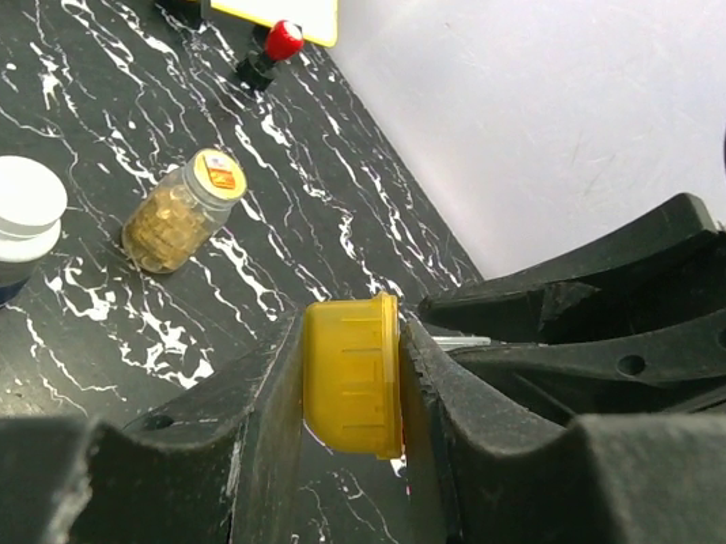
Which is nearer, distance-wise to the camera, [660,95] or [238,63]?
[238,63]

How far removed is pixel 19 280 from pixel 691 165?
2.318 ft

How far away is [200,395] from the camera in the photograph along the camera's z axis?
85mm

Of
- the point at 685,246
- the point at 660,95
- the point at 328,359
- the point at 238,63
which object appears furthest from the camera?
the point at 660,95

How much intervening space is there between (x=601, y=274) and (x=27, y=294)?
1.024ft

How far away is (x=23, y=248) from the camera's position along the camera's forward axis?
0.840 feet

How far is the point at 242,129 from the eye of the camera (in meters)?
0.54

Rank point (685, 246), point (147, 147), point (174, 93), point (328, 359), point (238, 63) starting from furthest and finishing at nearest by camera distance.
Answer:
1. point (238, 63)
2. point (174, 93)
3. point (147, 147)
4. point (685, 246)
5. point (328, 359)

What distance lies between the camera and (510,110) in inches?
28.63

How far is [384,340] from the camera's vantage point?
12.5 centimetres

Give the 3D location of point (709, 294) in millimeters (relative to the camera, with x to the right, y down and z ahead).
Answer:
(133, 9, 204)

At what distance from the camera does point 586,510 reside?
31 millimetres

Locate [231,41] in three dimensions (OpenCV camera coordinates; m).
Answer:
(-0.150, -0.264, 0.601)

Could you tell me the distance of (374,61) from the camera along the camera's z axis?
31.23 inches

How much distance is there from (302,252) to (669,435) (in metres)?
0.49

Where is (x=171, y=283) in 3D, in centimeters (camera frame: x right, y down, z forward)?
(-14.0, 0.8, 39.0)

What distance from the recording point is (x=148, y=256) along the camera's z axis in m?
0.37

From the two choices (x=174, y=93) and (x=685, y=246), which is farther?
(x=174, y=93)

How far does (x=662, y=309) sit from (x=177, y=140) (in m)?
0.40

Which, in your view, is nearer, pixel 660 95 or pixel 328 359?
pixel 328 359

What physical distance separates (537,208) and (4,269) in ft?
2.16

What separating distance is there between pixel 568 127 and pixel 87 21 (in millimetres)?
570

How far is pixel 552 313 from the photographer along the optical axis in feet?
0.77
